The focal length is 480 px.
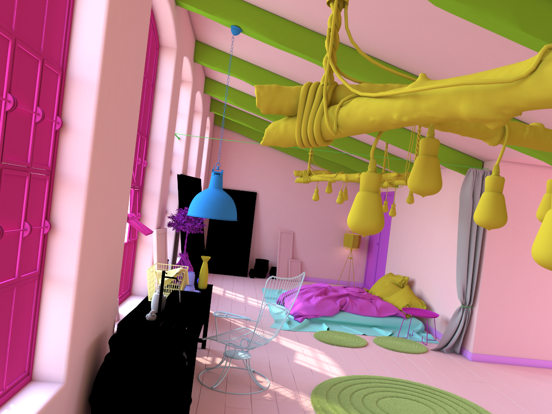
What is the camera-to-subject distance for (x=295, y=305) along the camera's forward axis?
339 inches

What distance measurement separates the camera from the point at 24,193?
246cm

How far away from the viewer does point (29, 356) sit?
2.76m

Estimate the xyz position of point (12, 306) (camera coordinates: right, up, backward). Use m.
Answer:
(-1.37, -0.49, -2.48)

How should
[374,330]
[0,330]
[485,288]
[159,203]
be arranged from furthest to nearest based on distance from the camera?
[374,330] > [485,288] > [159,203] > [0,330]

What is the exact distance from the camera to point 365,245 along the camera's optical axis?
12.9 meters

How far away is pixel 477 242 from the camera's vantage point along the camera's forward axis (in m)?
6.96

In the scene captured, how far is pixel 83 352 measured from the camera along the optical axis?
310 cm

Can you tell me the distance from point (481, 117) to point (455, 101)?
65mm

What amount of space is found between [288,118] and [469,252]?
6250 millimetres

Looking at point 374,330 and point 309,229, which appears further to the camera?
point 309,229

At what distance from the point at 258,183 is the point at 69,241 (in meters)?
9.93

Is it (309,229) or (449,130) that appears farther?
(309,229)

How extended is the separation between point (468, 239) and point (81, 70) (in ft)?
19.3

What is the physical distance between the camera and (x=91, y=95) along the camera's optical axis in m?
2.79

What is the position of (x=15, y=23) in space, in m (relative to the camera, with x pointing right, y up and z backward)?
(-1.18, 0.85, -2.16)

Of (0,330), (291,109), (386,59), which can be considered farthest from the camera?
(386,59)

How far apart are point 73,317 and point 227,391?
7.80 ft

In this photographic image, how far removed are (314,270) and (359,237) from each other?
1528 millimetres

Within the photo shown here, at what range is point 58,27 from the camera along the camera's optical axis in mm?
2648

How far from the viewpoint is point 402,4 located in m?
3.79

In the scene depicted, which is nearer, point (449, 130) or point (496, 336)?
point (449, 130)

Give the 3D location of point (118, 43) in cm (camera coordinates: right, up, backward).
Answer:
(-101, 108, -306)
